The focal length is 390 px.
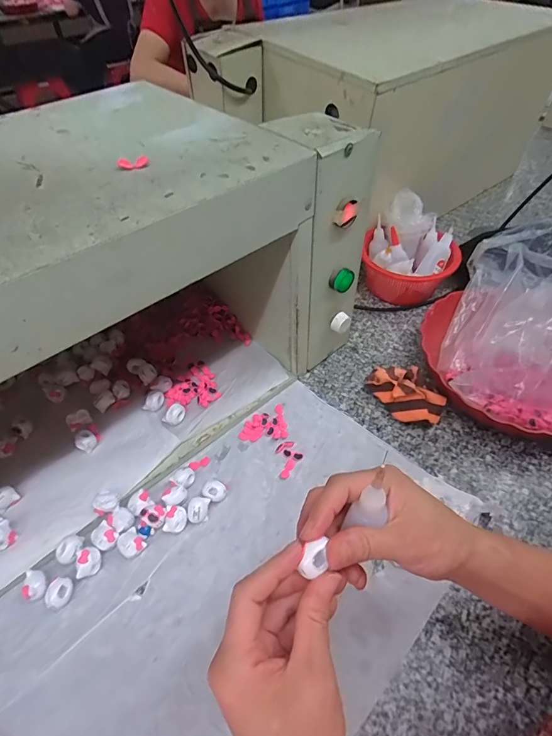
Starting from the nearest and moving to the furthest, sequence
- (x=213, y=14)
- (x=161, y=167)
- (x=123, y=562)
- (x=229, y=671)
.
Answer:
(x=229, y=671) < (x=161, y=167) < (x=123, y=562) < (x=213, y=14)

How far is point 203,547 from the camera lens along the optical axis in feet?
1.30

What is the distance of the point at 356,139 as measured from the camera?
34.9cm

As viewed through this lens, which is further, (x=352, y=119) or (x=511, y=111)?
(x=511, y=111)

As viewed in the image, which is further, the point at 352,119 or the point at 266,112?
the point at 266,112

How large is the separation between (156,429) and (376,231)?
0.46 m

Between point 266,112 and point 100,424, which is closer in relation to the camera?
point 100,424

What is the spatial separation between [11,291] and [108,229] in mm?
69

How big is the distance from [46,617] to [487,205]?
39.24 inches

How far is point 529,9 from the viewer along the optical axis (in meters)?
0.72

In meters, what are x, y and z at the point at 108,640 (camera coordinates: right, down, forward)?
(-0.149, 0.242, 0.350)

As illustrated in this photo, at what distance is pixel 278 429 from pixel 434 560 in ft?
0.85

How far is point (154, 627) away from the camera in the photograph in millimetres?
355

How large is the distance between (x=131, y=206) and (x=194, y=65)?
43.7 centimetres

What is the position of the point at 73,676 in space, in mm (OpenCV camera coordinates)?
(-172, 262, 334)

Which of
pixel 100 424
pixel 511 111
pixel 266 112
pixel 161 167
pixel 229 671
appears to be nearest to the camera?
pixel 229 671

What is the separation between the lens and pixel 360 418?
1.634 feet

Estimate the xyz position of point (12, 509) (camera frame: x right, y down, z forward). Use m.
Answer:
(-0.273, 0.147, 0.408)

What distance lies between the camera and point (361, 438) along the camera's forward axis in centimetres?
47.9

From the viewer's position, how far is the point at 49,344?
0.847 ft

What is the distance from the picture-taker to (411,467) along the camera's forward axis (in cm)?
45.3

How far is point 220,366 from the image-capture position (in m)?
0.53

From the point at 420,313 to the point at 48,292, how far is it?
530mm
